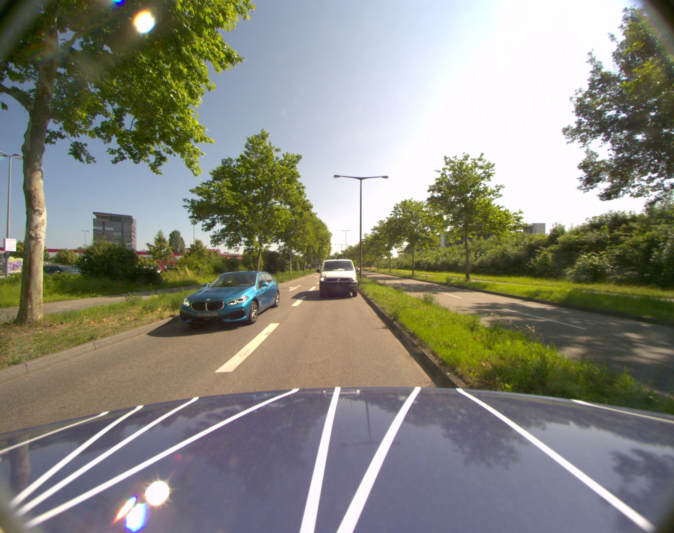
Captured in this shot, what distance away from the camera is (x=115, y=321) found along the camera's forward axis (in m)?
6.90

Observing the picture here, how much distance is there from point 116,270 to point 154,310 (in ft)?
39.2

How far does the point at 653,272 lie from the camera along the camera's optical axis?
17.5 metres

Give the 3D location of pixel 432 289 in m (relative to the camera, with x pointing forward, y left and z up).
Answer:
(17.56, -6.99, -1.48)

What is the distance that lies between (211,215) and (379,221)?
39.0 metres

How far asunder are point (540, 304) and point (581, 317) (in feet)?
8.56

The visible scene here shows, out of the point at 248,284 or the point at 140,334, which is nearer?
the point at 140,334

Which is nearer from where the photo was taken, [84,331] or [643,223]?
[84,331]

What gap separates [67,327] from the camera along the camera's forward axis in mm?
5793

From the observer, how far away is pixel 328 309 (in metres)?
9.19

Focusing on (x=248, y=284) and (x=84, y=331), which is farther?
(x=248, y=284)

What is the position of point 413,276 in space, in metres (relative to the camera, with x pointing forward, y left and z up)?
(30.67, -9.79, -0.98)

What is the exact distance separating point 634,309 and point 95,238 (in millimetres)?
28045

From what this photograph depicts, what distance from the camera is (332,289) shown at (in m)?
11.0

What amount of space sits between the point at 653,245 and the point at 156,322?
31.5 metres

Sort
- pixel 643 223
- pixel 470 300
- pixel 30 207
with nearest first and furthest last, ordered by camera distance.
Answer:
pixel 30 207 < pixel 470 300 < pixel 643 223

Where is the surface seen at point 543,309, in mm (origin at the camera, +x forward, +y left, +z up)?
(10013, -8682, -1680)

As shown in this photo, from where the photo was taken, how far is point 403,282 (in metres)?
24.8

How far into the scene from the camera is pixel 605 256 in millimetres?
19866

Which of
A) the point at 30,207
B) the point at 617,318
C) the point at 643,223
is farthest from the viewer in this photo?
the point at 643,223

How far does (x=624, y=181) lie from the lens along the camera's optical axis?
15955mm

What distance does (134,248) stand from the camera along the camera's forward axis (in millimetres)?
16832

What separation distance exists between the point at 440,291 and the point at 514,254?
20417mm
